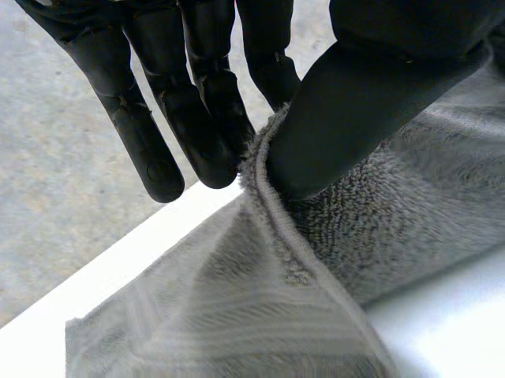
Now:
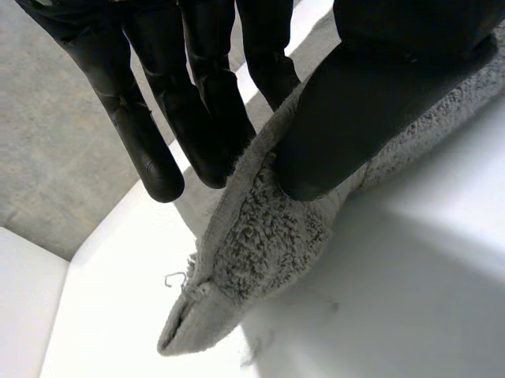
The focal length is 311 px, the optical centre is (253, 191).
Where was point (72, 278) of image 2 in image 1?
out of view
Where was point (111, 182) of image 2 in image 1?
[45, 270]
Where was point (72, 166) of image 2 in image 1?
[3, 248]
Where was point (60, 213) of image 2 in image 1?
out of view
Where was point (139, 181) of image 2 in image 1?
[77, 273]
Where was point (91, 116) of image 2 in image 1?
[42, 198]
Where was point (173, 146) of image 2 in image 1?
[124, 240]
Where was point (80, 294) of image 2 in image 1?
out of view
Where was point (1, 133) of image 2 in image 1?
out of view
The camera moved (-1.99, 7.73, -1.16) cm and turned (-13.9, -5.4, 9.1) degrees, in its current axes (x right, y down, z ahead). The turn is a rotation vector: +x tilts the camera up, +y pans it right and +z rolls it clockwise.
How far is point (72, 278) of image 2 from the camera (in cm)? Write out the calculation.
Same point in image 1: out of view, so can't triangulate
Depth by eye ~ 55.3 cm
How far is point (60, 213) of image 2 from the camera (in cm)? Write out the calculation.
Same point in image 1: out of view, so can't triangulate
Depth by eye ~ 63.3 cm
